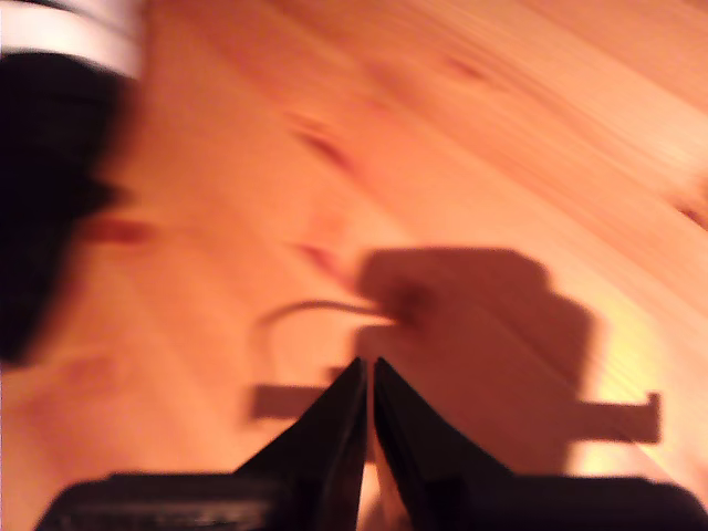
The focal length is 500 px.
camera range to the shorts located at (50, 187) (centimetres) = 32.8
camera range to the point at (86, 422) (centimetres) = 28.4
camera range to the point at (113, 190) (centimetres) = 33.1
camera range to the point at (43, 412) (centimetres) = 29.2
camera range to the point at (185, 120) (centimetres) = 33.4
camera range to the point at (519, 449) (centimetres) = 22.5
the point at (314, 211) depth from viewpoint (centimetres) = 28.8
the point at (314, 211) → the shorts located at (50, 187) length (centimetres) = 18.0
